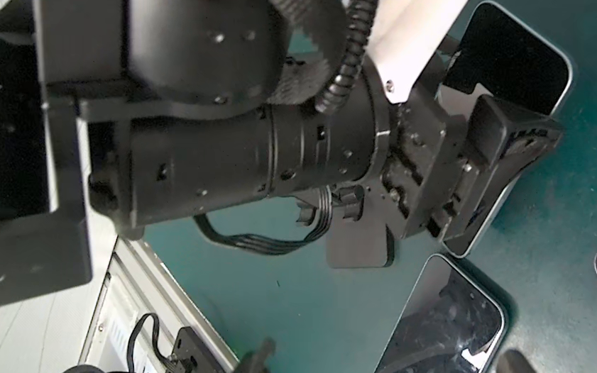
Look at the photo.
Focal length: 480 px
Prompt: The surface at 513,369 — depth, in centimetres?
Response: 9

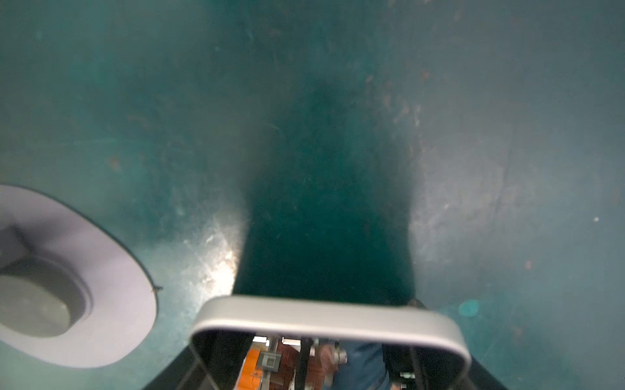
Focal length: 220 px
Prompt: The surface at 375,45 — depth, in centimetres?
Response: 6

